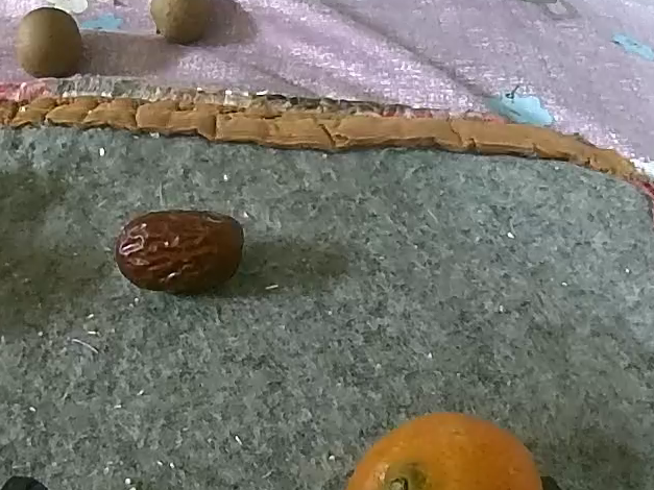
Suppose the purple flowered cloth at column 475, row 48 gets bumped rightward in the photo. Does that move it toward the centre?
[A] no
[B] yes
A
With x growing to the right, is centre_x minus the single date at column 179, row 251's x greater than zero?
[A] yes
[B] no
A
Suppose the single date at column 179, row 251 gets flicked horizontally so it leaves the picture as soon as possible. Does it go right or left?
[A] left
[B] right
A
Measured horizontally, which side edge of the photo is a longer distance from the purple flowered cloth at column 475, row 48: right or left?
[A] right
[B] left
B
